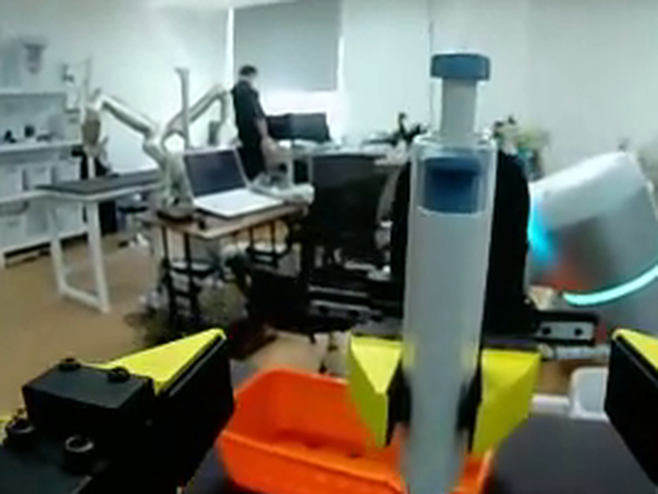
In this picture, how far from the camera is point 590,251 (m)? No need to be exact. Answer: 0.4
In this picture, how far from the camera is point 214,247 (m)? No need to be exact. Answer: 3.1
In this picture, how far from the camera is point 74,40 (m)? No need to be exact. Answer: 4.5
In this picture, how far from the camera is point 128,352 (m)? No need to be exact. Answer: 2.5
In this picture, how far from the camera is point 526,478 (m)? No need to be exact. Answer: 0.5
In this picture, how far from the camera is point 106,62 (m)? No need to be exact. Answer: 4.9
What is the depth value of point 133,328 (m)? No need to be exact. Answer: 2.9
